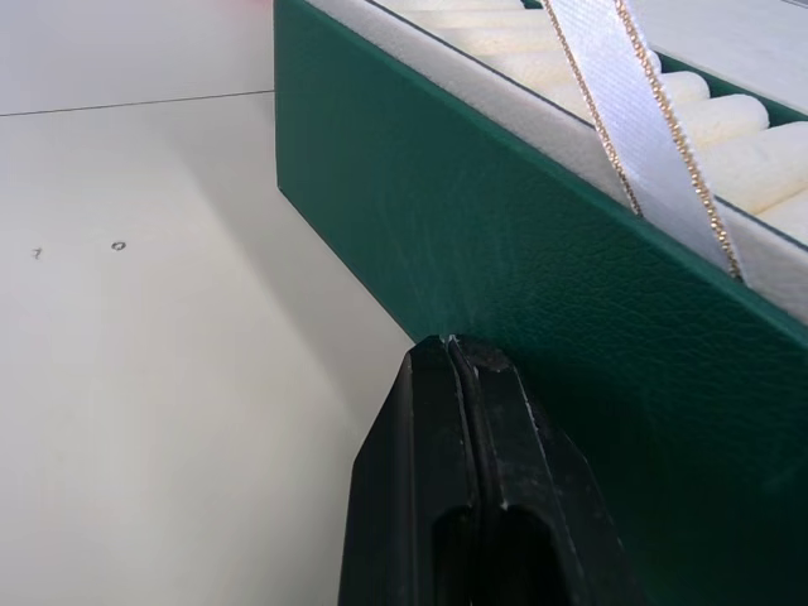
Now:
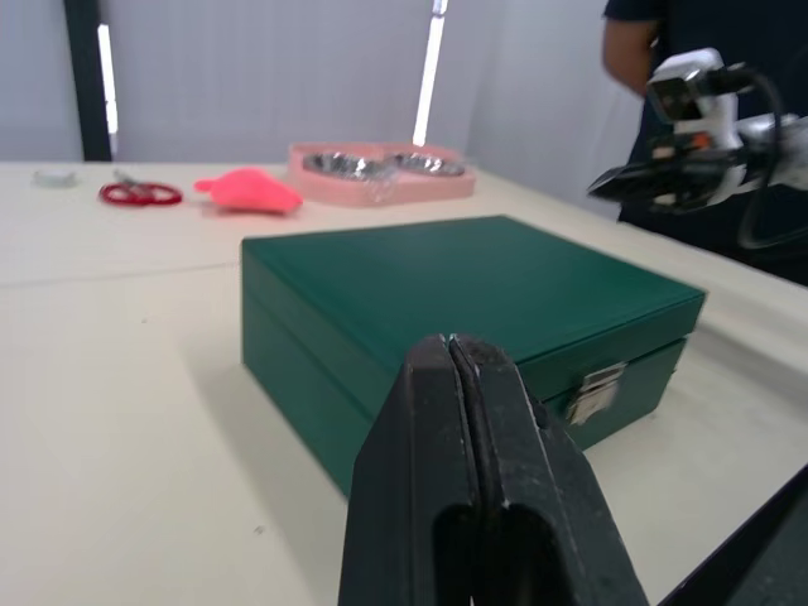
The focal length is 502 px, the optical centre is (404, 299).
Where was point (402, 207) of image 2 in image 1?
out of view
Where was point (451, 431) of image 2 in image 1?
on the gripper
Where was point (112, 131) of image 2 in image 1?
out of view
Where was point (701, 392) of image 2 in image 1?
out of view
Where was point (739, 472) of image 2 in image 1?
out of view
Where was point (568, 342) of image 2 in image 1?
out of view
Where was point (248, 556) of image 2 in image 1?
out of view
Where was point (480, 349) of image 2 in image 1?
on the gripper
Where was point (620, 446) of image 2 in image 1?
out of view
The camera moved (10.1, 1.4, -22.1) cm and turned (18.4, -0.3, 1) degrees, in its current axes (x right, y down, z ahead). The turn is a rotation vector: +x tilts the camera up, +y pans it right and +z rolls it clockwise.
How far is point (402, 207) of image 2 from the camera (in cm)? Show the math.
Match in image 1: out of view, so can't triangulate
Estimated depth ≈ 70.4 cm
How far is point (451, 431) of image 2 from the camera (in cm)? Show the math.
Match in image 1: it moves with the camera, so can't triangulate
Estimated depth ≈ 6.5 cm
